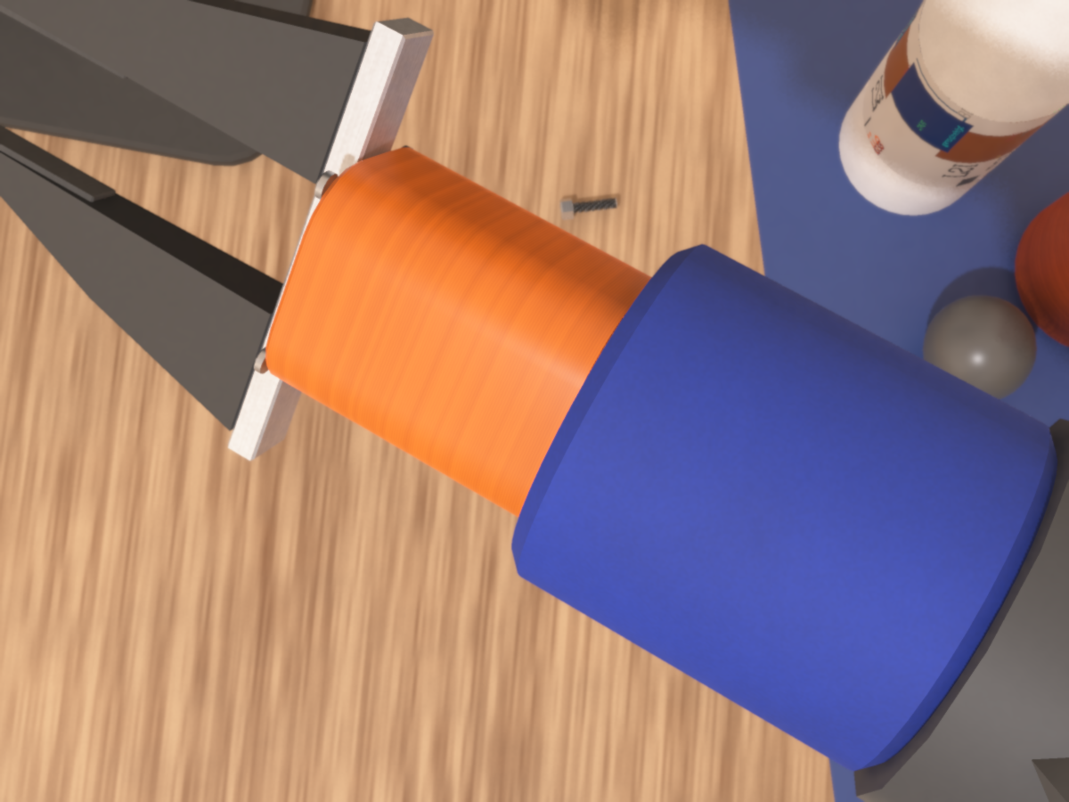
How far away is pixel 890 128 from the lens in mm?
497

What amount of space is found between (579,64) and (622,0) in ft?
0.112

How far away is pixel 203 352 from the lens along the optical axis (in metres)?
0.246

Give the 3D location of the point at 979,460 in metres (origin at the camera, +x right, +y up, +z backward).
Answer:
(0.065, -0.009, -0.194)

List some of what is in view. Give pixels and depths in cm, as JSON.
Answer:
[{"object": "bolt", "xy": [584, 207], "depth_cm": 55.3}]

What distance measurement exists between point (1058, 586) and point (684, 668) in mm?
59

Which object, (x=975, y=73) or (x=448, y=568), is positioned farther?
(x=448, y=568)

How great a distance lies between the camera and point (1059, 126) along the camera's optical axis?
564 millimetres

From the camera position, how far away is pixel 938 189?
52.1 centimetres

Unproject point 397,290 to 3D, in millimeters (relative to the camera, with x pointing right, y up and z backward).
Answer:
(-22, 18, -213)

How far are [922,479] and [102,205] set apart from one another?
0.155 meters

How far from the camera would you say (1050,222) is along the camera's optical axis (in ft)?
1.699

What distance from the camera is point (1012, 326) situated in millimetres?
511

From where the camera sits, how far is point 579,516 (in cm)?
20.0

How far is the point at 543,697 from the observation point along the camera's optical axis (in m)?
0.532

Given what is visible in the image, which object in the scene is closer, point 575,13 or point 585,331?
point 585,331

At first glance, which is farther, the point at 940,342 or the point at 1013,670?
the point at 940,342

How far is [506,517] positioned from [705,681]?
0.330 meters
